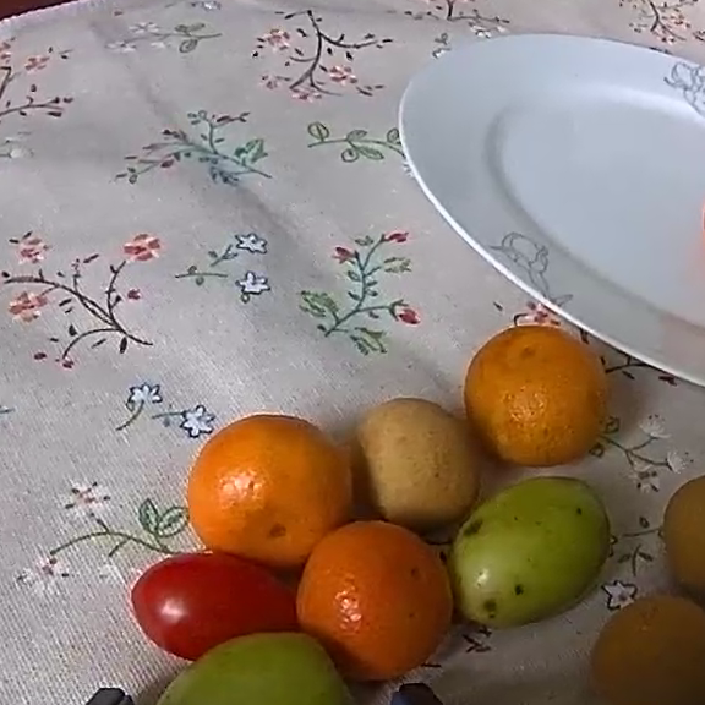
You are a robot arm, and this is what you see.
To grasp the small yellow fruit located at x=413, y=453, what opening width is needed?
About 2.4 cm
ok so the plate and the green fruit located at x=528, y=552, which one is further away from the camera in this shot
The plate
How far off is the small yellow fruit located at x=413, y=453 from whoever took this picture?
About 18.7 cm
